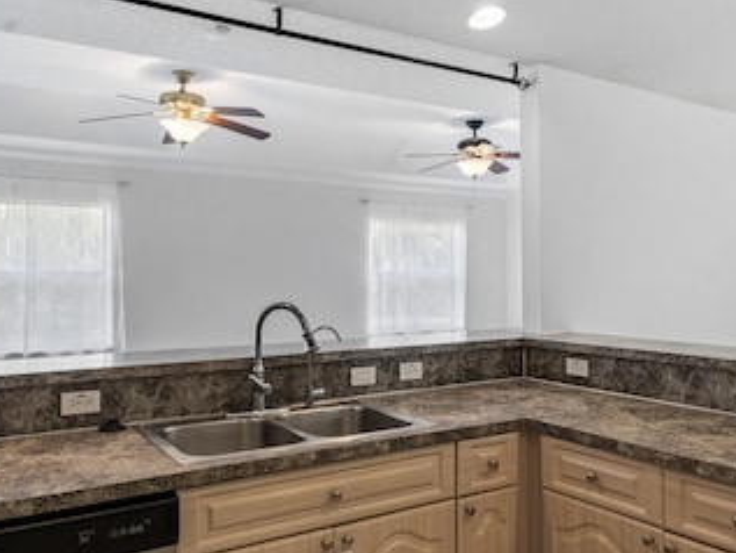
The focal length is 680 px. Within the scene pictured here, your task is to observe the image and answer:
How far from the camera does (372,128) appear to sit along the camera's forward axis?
5162 millimetres

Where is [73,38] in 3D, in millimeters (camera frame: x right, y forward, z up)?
(-1271, 2933, 1028)

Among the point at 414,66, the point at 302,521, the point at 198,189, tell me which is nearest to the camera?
the point at 302,521

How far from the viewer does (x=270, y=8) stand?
8.41 ft

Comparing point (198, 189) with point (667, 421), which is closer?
point (667, 421)

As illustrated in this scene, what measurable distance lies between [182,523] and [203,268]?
4054 mm

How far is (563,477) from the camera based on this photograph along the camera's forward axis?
82.9 inches

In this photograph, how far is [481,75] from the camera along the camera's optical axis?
125 inches

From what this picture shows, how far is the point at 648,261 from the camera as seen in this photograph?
11.9 feet

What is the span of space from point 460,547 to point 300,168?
13.8 feet

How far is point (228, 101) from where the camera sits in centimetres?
451

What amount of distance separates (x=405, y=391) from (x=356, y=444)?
78cm

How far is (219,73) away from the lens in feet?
12.5

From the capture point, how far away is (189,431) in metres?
2.13

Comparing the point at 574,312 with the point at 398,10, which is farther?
the point at 574,312

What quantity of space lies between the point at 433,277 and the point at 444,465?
15.3 feet

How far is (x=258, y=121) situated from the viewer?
193 inches

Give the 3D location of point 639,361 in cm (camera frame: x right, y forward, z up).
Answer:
(102, 254, -32)

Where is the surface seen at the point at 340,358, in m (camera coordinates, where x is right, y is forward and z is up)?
(-0.10, 2.49, -0.30)

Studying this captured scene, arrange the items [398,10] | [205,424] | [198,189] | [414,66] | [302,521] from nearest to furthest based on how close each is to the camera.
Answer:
[302,521], [205,424], [398,10], [414,66], [198,189]

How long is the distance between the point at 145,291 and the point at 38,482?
12.8 feet

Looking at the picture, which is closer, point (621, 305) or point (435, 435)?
point (435, 435)

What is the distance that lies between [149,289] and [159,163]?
0.98 meters
